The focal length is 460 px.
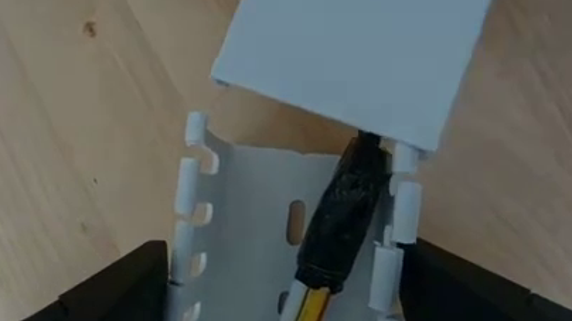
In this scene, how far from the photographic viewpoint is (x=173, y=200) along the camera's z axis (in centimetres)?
14.3

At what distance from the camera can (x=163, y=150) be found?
0.145 m

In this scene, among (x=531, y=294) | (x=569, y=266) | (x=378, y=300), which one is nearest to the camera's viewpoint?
(x=531, y=294)

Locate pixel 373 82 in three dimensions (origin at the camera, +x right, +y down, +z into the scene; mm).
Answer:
(17, -15, 93)

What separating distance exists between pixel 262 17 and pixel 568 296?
11.4 centimetres

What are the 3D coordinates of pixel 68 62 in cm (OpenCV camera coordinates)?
(-7.4, -3.3, 15.0)

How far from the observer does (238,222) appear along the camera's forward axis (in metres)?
0.128

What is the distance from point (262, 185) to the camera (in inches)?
5.17

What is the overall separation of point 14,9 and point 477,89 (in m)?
0.154

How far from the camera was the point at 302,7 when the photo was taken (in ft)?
0.311

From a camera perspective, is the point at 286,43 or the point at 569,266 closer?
the point at 286,43

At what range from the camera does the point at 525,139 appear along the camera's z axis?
0.139 metres

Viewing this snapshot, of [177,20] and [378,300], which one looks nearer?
[378,300]

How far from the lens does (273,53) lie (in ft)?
0.308

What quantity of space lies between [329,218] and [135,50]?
0.292ft

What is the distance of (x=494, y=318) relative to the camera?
7.3 centimetres

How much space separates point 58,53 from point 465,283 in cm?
14.1

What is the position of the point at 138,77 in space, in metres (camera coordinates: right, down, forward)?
(-0.049, -0.027, 0.148)

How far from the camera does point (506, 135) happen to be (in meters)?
0.139

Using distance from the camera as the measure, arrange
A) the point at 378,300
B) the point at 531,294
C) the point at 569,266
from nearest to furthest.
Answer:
the point at 531,294 < the point at 378,300 < the point at 569,266

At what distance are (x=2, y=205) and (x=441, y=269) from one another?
0.139 metres

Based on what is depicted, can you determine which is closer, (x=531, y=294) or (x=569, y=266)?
(x=531, y=294)

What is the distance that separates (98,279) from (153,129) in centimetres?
7.6
